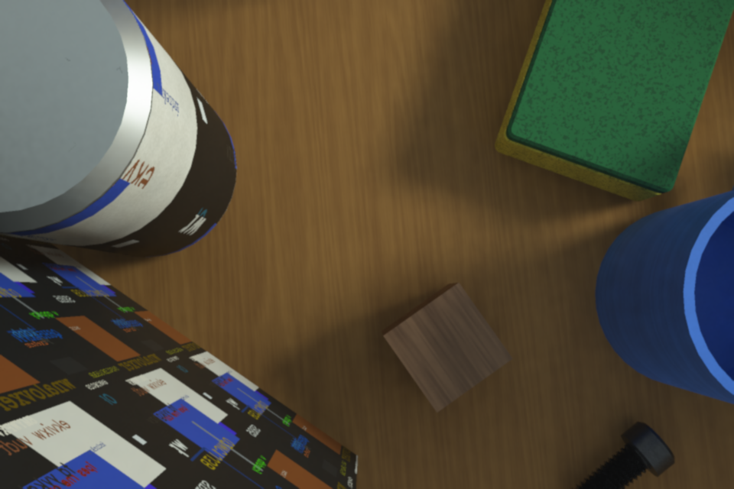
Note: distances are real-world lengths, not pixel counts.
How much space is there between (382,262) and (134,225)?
0.349 feet

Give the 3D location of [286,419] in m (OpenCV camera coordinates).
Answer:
(-0.028, 0.061, 0.262)

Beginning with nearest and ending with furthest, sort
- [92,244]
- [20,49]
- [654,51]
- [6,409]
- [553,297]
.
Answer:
[6,409], [20,49], [92,244], [654,51], [553,297]

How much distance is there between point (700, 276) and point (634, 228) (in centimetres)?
3.3

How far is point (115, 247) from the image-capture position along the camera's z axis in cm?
23.3

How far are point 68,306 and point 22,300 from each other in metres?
0.023

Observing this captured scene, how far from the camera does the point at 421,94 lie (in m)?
0.292

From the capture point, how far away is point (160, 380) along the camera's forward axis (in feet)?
0.683

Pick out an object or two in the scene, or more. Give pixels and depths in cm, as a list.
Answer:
- block [446,345]: 25.5 cm

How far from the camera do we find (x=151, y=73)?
173 millimetres

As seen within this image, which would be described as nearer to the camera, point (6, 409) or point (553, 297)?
point (6, 409)

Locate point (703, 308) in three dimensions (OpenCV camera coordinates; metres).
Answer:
(0.126, 0.024, 0.283)

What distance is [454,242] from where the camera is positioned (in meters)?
0.288

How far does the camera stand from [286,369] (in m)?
0.285

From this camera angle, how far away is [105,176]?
0.169 m

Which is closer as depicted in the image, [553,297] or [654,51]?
[654,51]

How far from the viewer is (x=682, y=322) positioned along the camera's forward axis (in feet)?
0.689

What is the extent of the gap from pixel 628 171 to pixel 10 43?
0.193 metres
